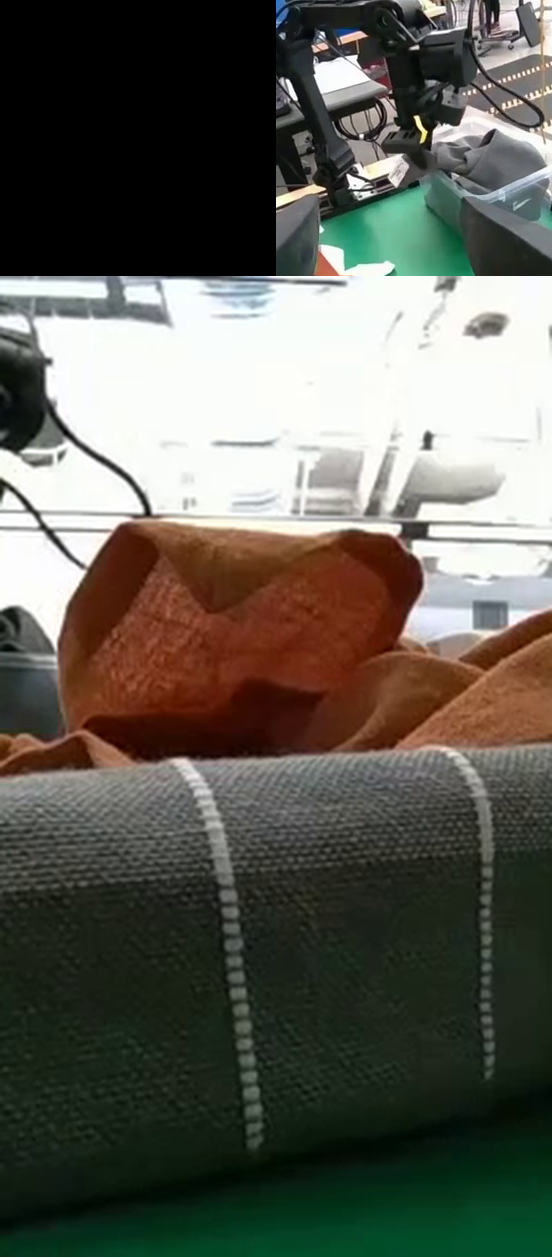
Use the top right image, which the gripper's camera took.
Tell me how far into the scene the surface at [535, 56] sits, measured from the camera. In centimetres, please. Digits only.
419.1
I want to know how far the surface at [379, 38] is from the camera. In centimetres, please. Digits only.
48.0
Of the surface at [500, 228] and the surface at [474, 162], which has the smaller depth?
surface at [500, 228]
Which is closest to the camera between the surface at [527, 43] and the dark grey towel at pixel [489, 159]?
dark grey towel at pixel [489, 159]
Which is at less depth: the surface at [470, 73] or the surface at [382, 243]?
surface at [470, 73]
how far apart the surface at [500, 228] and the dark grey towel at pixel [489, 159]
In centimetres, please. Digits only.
46.5
